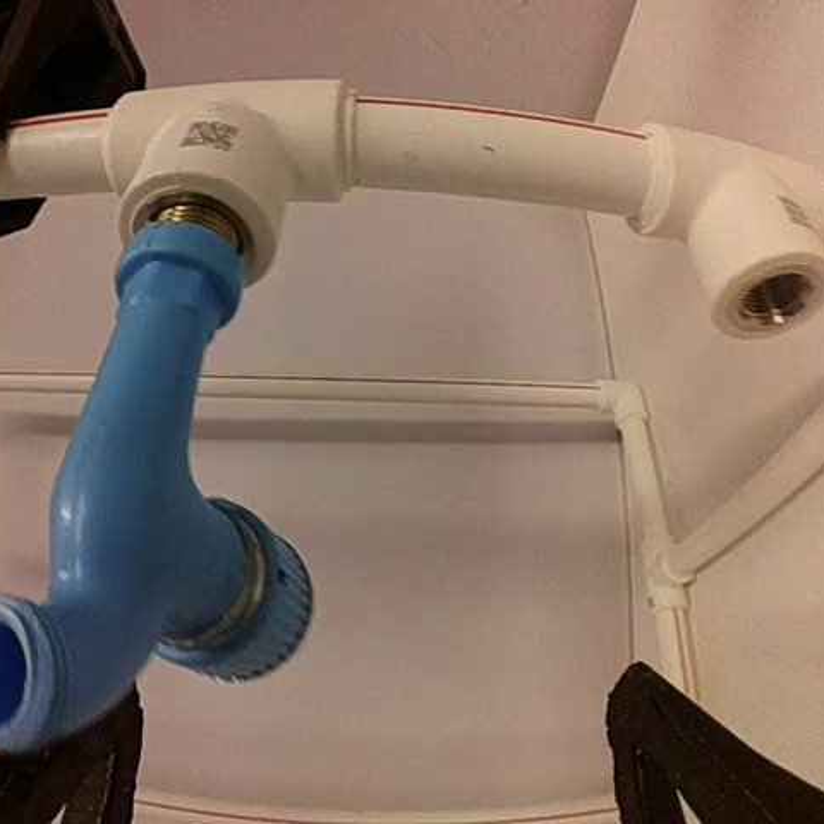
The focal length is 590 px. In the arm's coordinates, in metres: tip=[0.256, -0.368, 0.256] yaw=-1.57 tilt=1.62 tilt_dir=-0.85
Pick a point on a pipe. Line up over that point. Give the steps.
Pipe: pixel (163, 570)
Spot straight below the gripper: (381, 697)
Offset right in the image ≈ 0.017 m (measured parallel to the ground, though from here the point appears left of the landing spot)
Offset up in the image ≈ -0.021 m (measured parallel to the ground, though from here the point appears above the landing spot)
Image right, in the arm's axes = (cos(yaw), sin(yaw)) = (cos(-1.57), sin(-1.57)) = (0.001, -1.000)
Image up, in the arm's axes = (-sin(yaw), cos(yaw)) = (1.000, 0.001)
Move = offset right × image right + offset up × image up = 0.017 × (0.001, -1.000) + (-0.021) × (1.000, 0.001) = (-0.021, -0.017) m
Target = tip + move = (0.256, -0.368) + (-0.021, -0.017) = (0.235, -0.385) m
Length of the move = √((-0.021)² + (-0.017)²) = 0.027 m
Lined up before moving (within 0.02 m)? 0.027 ≥ 0.02, so no
